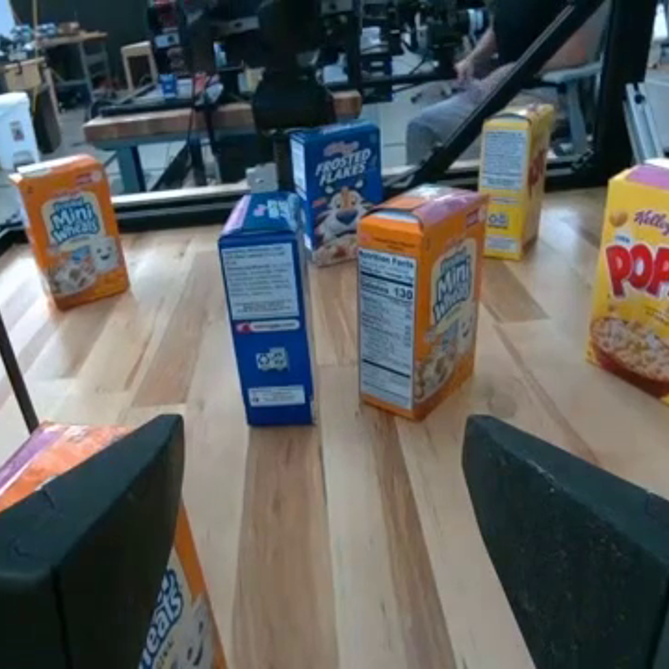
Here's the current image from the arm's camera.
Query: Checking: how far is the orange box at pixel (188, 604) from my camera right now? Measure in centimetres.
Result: 19.4
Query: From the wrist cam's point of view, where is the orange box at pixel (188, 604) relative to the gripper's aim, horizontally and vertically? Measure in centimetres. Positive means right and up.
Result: [-3.9, -9.1]
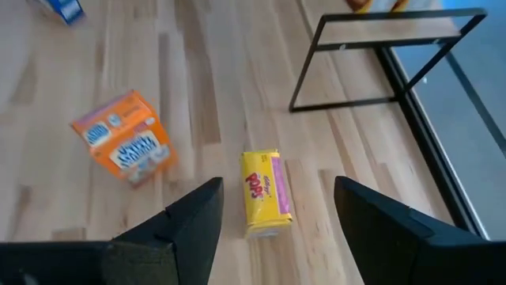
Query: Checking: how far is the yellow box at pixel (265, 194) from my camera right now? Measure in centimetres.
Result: 23.4
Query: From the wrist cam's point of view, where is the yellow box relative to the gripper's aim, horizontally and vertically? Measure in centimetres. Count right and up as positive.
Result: [-0.4, -7.0]
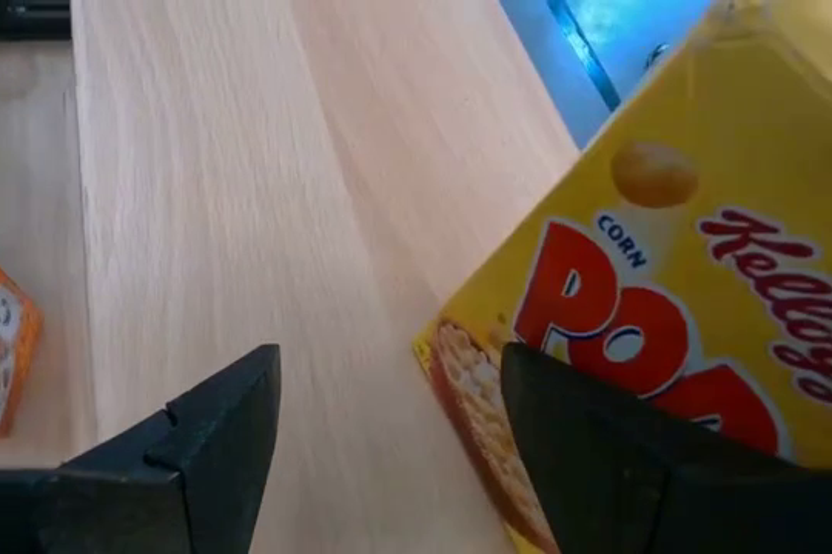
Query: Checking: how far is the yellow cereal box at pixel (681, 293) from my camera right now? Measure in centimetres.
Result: 7.7
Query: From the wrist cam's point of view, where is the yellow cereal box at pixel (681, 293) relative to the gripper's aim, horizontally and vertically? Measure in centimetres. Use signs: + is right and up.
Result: [+4.1, +2.6]
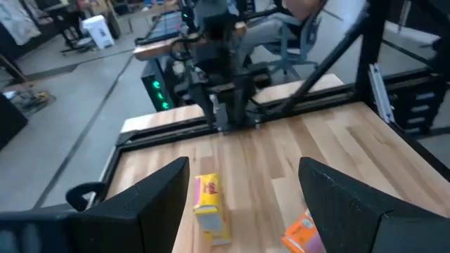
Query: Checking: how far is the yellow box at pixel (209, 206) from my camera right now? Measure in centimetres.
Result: 34.7
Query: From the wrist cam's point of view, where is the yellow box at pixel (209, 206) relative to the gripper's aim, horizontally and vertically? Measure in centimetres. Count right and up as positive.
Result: [-3.7, -17.4]
